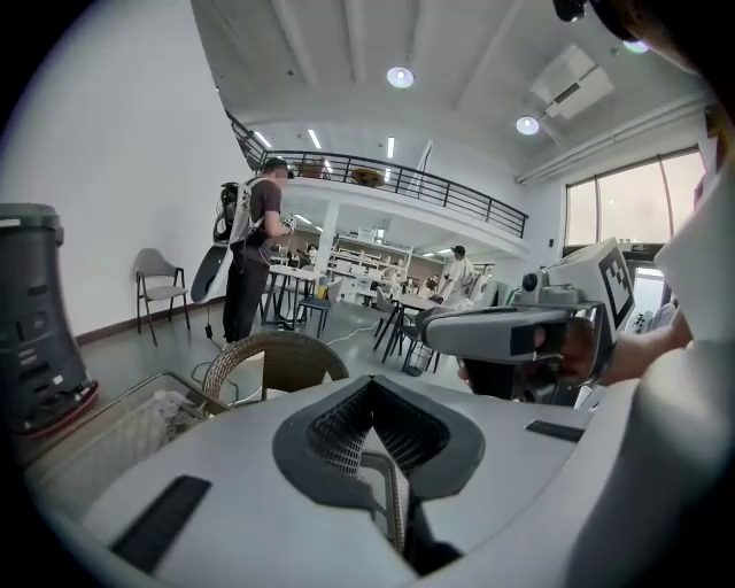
What's the z-distance of the spot at (362,188) from the camera? -> Maybe 3.57 meters.
Q: distance between the spot at (515,289) and the spot at (331,182)? -> Somewhere around 5.44 meters.
Not the pixel distance, the real one: how far is the spot at (425,260) from the spot at (346,202)? -> About 5.00 meters, straight-line.
Find the distance between the spot at (276,200) and the camera. -> That's 1.04 meters.
Out of the spot at (425,260) and the spot at (515,289), which one is the farther away? -> The more distant is the spot at (425,260).
